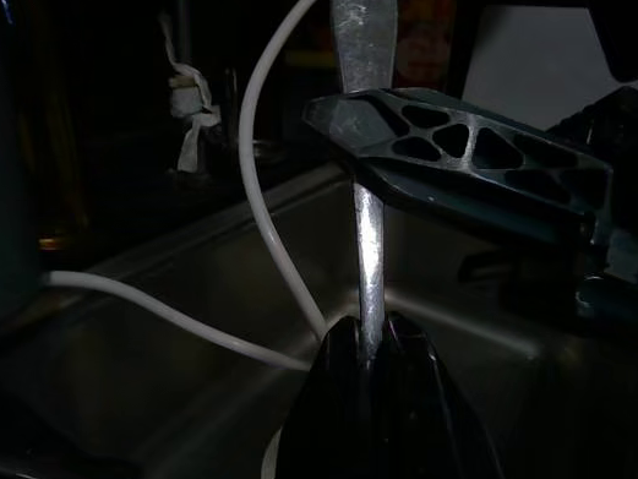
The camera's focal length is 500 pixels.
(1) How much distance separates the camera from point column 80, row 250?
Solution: 38.2cm.
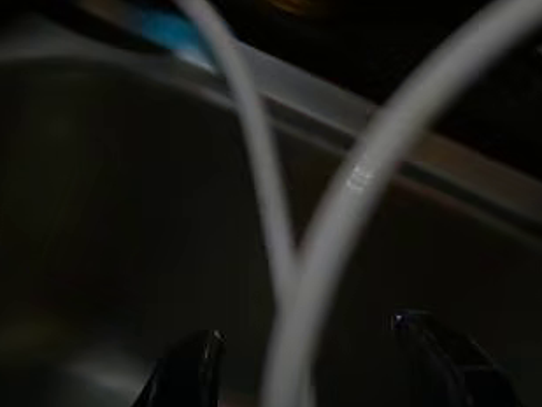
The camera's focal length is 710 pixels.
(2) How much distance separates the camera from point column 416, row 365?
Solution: 9.8cm.
